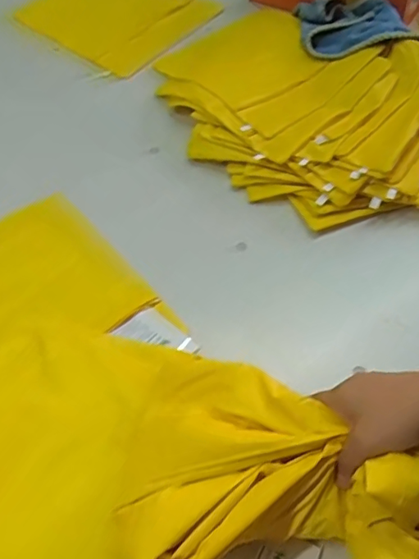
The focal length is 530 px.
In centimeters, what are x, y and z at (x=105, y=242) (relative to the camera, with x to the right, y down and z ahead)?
(-13.1, -4.7, 68.7)

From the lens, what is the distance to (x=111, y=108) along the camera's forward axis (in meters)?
0.823

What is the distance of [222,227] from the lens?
2.260ft

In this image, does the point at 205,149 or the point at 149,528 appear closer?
the point at 149,528

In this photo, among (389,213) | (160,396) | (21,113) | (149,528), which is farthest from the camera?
(21,113)

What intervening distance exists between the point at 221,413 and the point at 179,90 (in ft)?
1.771

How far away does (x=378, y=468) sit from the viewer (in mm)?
377

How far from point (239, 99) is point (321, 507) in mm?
709

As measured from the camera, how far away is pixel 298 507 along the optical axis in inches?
16.85

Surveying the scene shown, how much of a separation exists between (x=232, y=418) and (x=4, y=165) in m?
0.553

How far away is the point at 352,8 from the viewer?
89.2cm

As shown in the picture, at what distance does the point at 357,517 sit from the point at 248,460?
0.331ft

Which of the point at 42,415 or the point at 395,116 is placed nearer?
the point at 42,415

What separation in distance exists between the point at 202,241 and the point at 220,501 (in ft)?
1.154

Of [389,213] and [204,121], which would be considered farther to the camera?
[204,121]

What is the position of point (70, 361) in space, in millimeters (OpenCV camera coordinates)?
(-146, 87, 575)

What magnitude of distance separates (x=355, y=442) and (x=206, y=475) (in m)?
0.122

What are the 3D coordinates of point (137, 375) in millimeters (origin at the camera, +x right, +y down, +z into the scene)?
(-74, 100, 557)

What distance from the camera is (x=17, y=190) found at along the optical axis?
77.6 centimetres

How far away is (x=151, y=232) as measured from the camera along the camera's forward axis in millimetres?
709

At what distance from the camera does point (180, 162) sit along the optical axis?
0.758 m

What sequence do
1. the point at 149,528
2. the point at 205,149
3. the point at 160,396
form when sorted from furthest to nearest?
the point at 205,149 > the point at 160,396 > the point at 149,528

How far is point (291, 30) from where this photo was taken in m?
0.858
